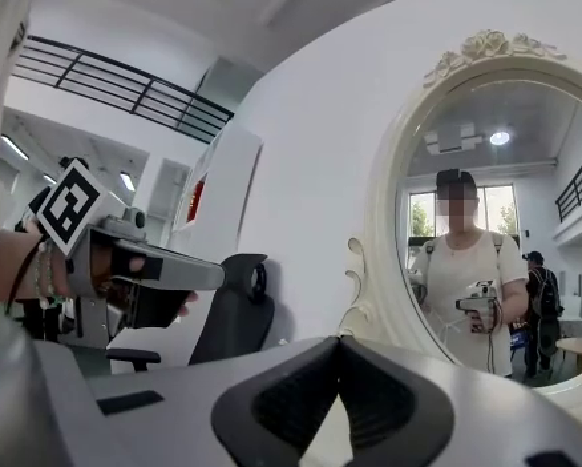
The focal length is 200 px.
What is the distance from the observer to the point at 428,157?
0.311m

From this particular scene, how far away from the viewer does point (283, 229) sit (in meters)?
0.767

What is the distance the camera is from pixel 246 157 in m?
1.188

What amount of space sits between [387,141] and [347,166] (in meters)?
0.191

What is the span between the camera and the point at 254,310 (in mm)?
651

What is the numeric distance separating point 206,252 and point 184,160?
2131 mm

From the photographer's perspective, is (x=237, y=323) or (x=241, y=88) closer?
(x=237, y=323)

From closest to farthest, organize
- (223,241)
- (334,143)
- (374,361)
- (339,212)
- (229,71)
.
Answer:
1. (374,361)
2. (339,212)
3. (334,143)
4. (223,241)
5. (229,71)

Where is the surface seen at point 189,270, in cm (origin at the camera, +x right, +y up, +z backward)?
(-8.8, -3.1, -17.2)

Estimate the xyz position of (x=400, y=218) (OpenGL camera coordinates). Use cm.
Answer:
(19.7, 2.8, -32.7)

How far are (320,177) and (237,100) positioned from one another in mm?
3590

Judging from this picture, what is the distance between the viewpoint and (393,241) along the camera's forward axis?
1.020 feet

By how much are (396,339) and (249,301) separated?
1.767 ft

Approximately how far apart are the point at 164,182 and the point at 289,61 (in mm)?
2394

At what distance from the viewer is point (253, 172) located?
1.208m

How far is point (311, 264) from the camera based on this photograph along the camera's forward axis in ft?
1.940

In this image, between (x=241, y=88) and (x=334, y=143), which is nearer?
(x=334, y=143)

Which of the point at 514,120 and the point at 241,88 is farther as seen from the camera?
the point at 241,88

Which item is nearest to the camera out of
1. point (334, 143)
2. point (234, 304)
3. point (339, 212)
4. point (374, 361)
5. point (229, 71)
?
point (374, 361)

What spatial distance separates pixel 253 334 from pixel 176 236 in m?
1.254

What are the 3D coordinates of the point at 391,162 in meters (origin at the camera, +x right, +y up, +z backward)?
(0.186, 0.139, -0.340)

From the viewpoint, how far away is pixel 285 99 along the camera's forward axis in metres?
1.212

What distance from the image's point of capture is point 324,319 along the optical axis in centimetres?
50.3
